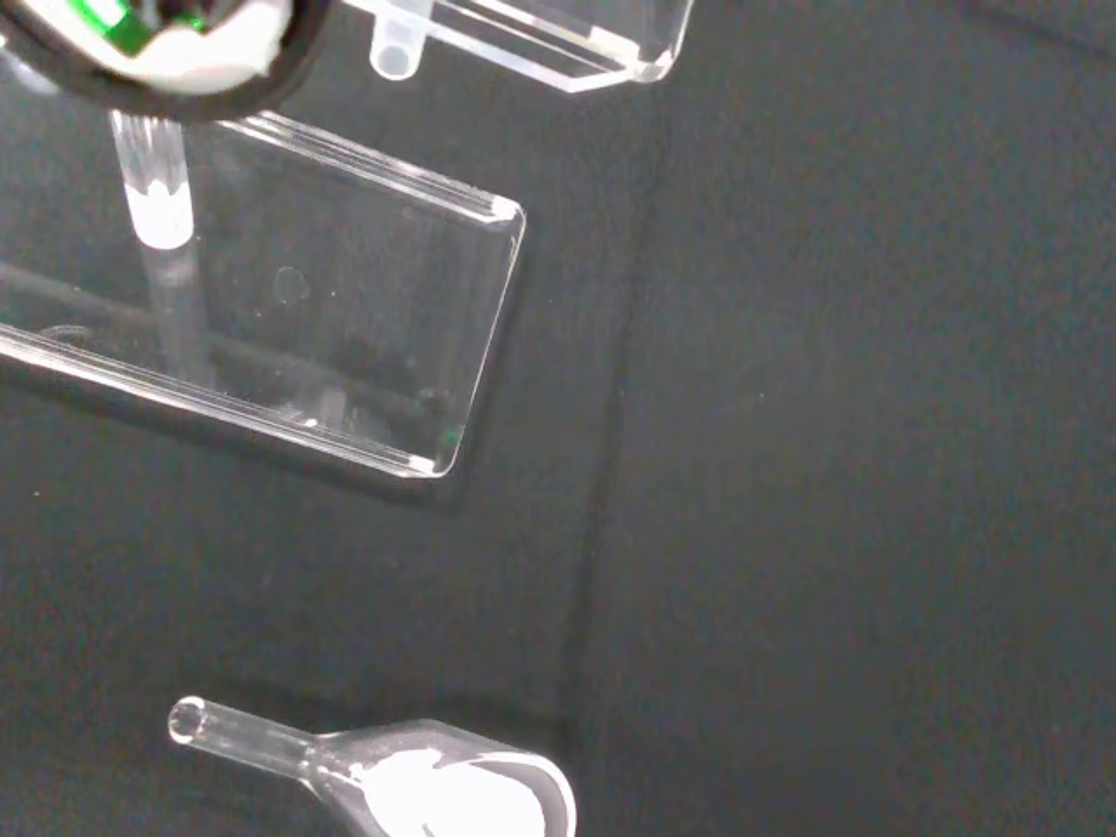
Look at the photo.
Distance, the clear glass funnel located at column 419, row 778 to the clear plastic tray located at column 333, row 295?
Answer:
approx. 14cm
